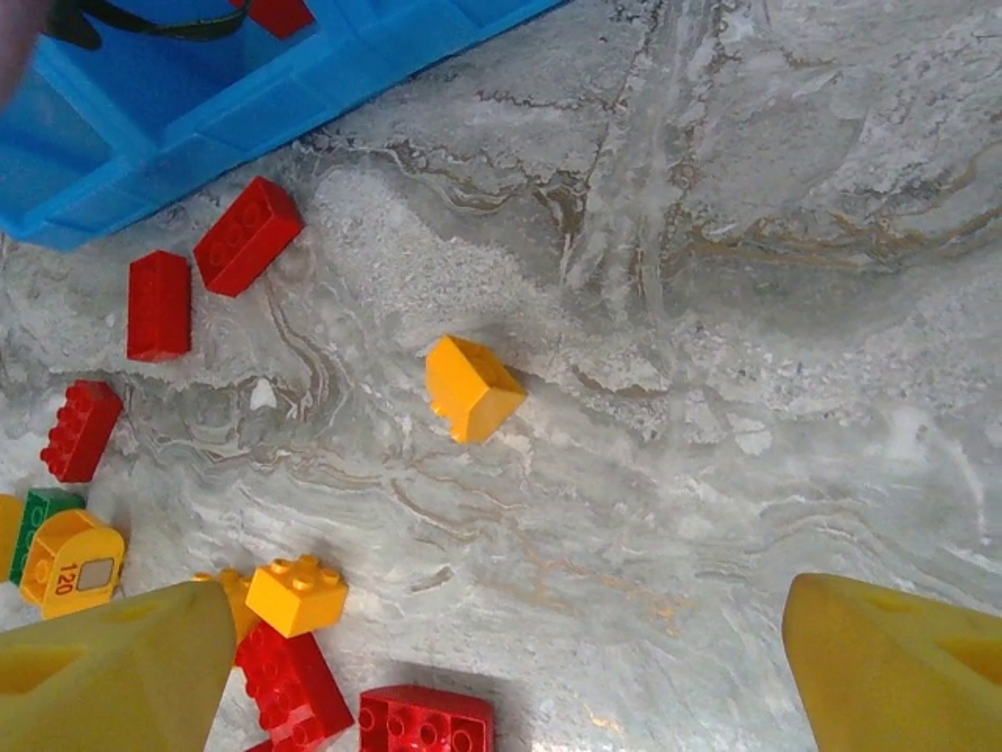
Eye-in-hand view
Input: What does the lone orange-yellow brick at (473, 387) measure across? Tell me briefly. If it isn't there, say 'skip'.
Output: The true width of the lone orange-yellow brick at (473, 387) is 1.7 inches.
